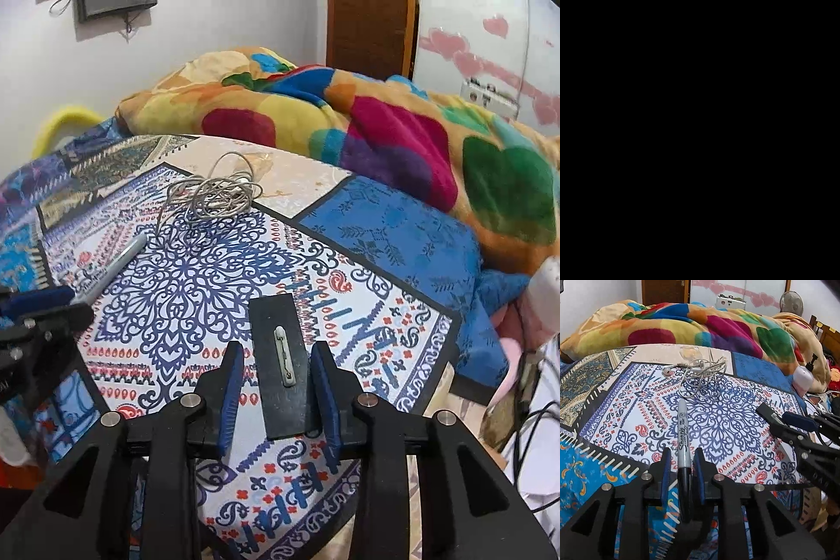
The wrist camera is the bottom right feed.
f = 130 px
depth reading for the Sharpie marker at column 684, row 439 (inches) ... 5.0
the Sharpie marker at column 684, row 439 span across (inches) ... 0.5
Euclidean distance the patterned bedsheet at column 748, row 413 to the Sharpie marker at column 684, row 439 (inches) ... 3.7
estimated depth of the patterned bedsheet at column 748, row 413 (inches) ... 6.2
